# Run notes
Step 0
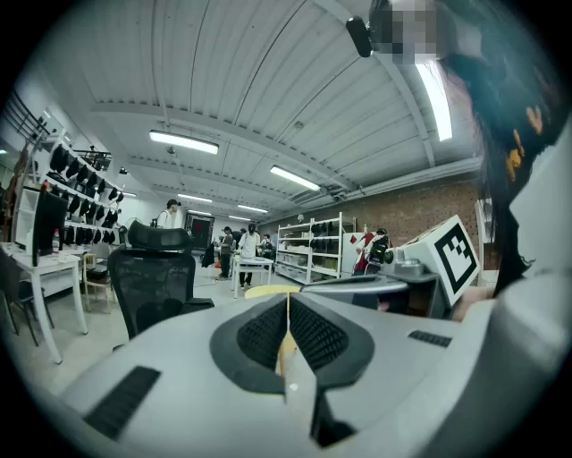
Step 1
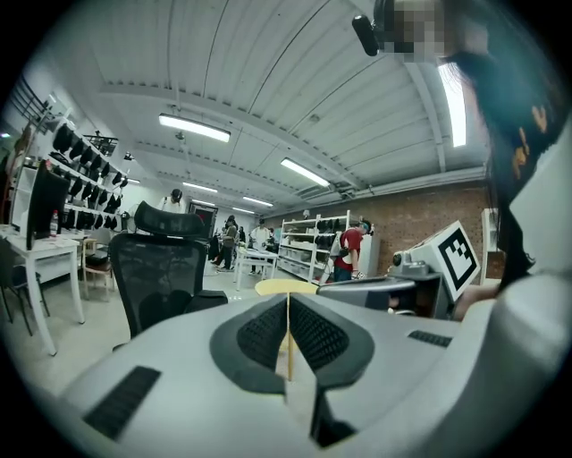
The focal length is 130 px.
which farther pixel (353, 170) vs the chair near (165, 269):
pixel (353, 170)
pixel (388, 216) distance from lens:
256 cm
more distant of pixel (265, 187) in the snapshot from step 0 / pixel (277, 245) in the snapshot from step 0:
pixel (277, 245) in the snapshot from step 0
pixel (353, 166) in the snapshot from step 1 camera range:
250 cm
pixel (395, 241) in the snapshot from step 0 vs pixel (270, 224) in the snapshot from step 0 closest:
pixel (395, 241) in the snapshot from step 0
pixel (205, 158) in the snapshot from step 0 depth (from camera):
252 cm
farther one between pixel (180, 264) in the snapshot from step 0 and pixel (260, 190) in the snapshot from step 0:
pixel (260, 190) in the snapshot from step 0
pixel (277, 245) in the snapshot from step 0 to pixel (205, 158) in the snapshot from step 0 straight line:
354 cm
